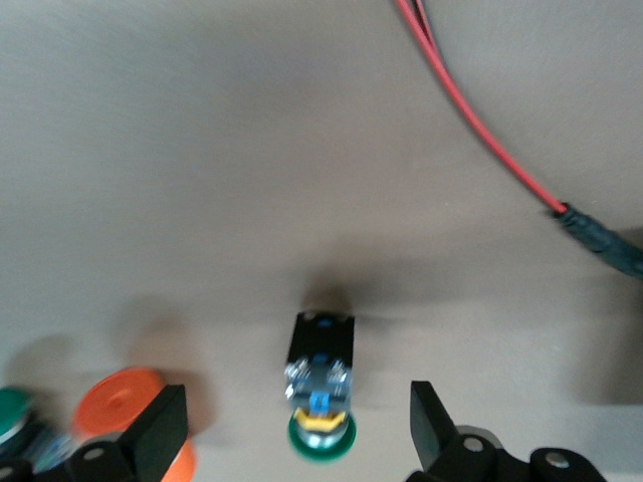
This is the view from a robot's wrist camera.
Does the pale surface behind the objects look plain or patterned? Plain, with soft shadows
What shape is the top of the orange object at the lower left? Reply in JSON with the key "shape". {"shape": "round"}
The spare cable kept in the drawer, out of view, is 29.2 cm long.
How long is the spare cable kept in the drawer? 29.2 cm
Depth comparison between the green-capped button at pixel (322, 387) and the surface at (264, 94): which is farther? The green-capped button at pixel (322, 387).
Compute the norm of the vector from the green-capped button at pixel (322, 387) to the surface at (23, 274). 16.6 cm.
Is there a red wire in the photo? Yes, there is.
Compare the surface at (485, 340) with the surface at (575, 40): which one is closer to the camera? The surface at (575, 40).
